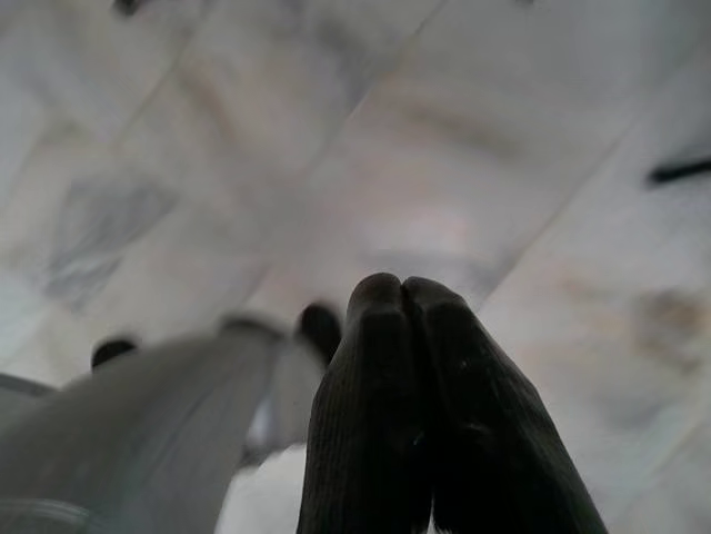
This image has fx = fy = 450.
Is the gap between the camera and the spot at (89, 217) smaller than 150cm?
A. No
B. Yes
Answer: B
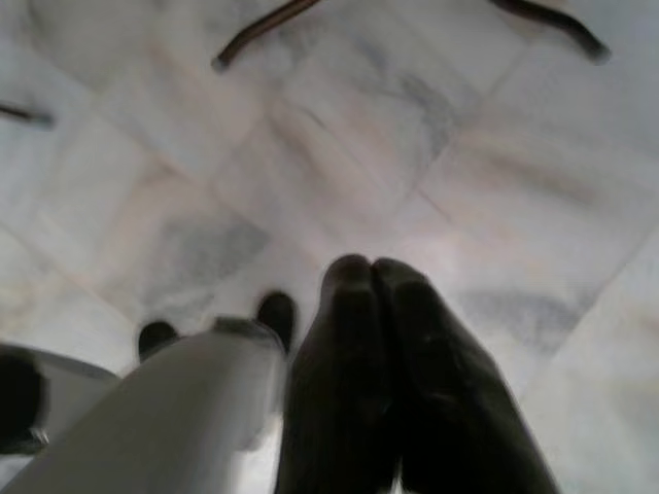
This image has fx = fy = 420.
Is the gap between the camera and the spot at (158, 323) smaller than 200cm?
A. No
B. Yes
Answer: B
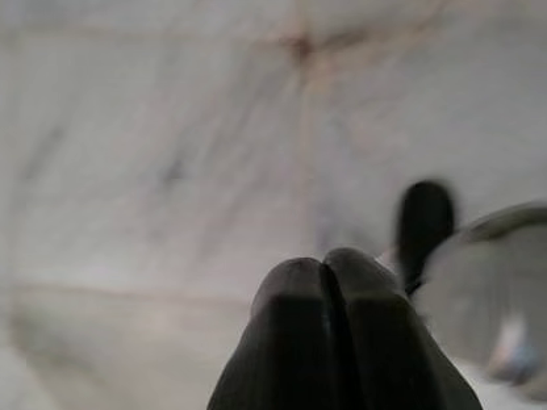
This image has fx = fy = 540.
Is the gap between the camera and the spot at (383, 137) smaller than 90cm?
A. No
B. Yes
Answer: B
